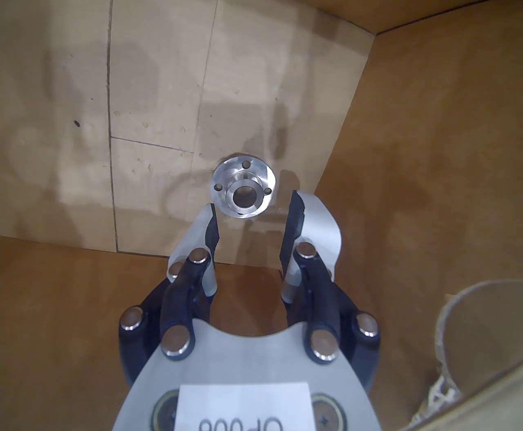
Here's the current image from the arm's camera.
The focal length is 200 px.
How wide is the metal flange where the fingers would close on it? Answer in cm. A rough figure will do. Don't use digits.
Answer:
five centimetres
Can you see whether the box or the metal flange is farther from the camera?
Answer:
the metal flange
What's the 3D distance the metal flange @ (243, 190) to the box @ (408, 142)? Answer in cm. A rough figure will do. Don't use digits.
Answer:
twelve centimetres
